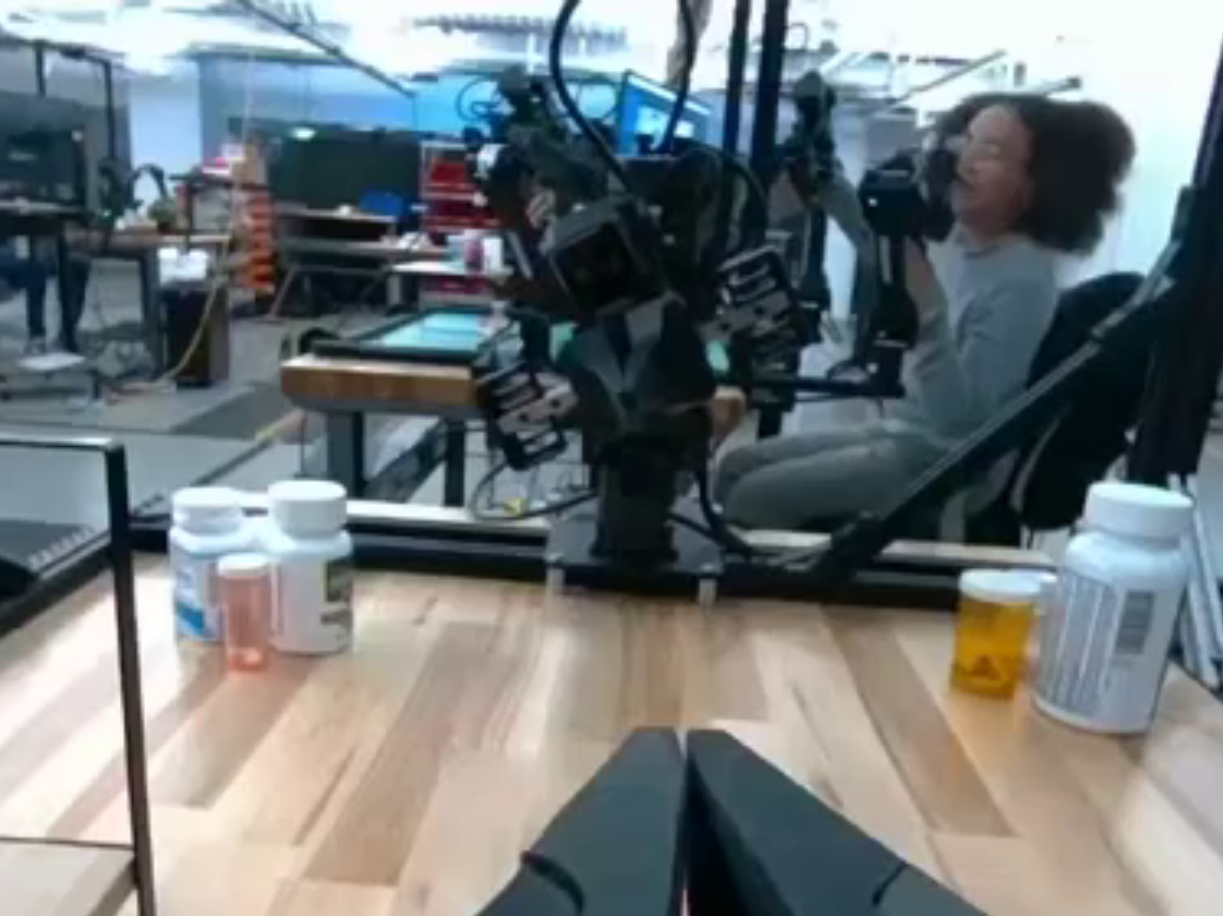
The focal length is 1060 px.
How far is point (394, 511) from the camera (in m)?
0.86
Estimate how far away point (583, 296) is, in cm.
64.0
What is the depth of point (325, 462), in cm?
187.2
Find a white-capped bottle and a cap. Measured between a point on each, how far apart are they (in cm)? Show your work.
White-capped bottle: pixel (1106, 626), depth ≈ 57.6 cm
Cap: pixel (1142, 511), depth ≈ 56.2 cm
Offset in the image plane ≈ 6.3 cm
Depth offset = 57.6 − 56.2 = 1.4 cm
Straight-line distance = √(offset in the image plane² + depth offset²) = √(6.3² + 1.4²) = 6.5 cm
